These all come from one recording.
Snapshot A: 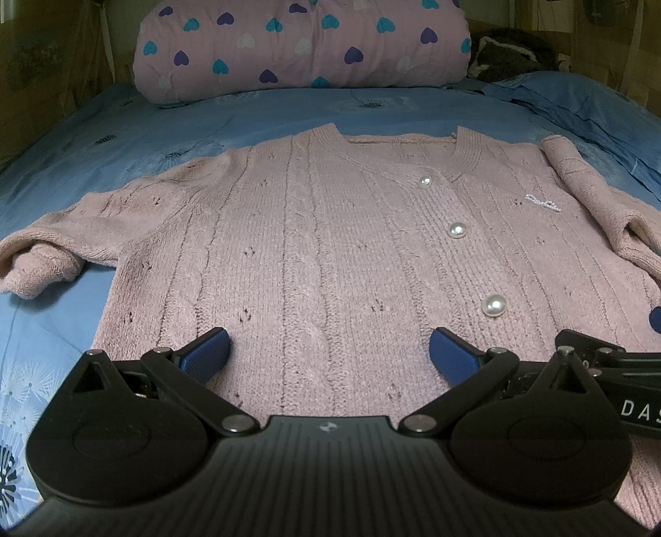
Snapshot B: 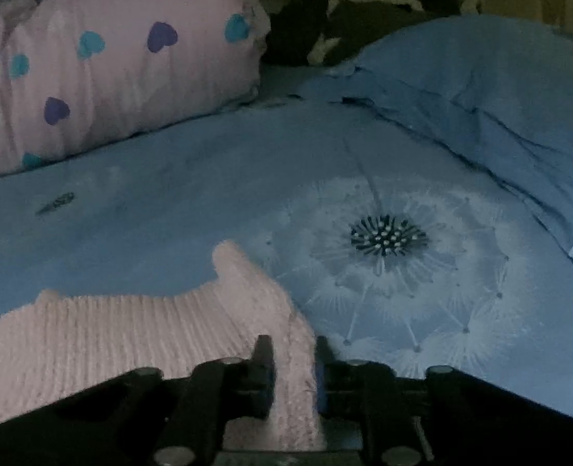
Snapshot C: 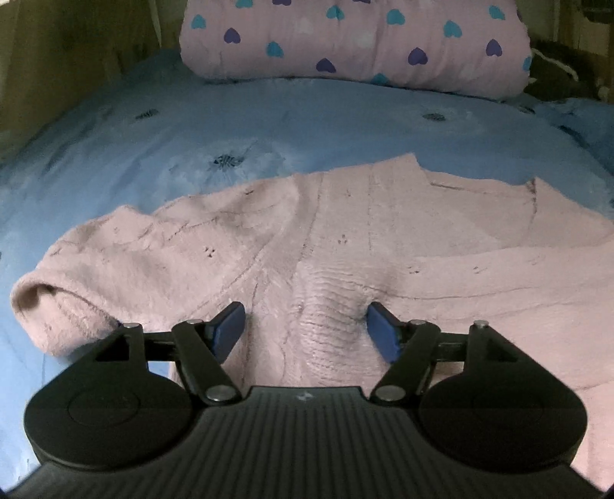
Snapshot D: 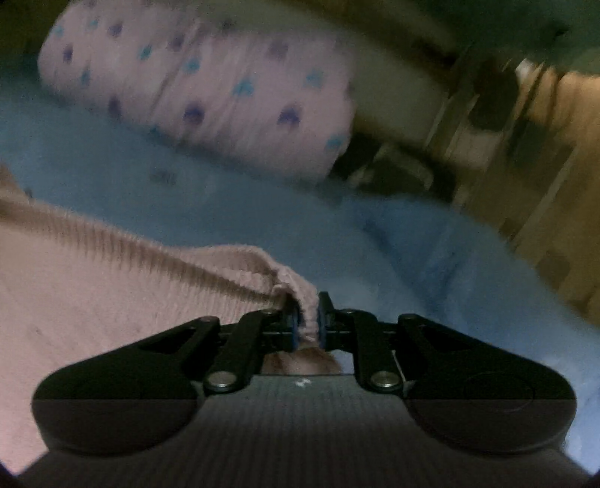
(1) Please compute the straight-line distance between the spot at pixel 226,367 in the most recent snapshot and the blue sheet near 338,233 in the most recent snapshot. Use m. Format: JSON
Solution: {"value_m": 0.423}
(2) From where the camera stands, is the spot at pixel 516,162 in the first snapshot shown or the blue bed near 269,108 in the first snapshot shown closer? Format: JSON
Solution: {"value": "spot at pixel 516,162 in the first snapshot shown"}
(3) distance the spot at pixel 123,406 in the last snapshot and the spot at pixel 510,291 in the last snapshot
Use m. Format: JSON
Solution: {"value_m": 0.459}
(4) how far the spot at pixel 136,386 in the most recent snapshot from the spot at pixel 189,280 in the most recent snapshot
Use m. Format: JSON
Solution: {"value_m": 0.121}
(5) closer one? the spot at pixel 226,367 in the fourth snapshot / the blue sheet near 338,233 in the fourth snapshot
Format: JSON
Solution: {"value": "spot at pixel 226,367 in the fourth snapshot"}
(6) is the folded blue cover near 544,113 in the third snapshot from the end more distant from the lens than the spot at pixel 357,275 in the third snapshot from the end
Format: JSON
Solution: {"value": true}
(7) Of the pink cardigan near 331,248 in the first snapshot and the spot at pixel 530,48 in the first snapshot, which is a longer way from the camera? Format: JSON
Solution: {"value": "spot at pixel 530,48 in the first snapshot"}
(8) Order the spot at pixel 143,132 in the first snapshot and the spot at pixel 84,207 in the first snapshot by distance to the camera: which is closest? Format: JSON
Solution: {"value": "spot at pixel 84,207 in the first snapshot"}
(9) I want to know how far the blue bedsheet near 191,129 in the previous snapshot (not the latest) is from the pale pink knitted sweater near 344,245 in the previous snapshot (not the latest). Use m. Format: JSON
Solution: {"value_m": 0.355}
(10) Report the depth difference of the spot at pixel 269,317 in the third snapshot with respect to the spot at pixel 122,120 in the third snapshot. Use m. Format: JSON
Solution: {"value_m": -0.353}
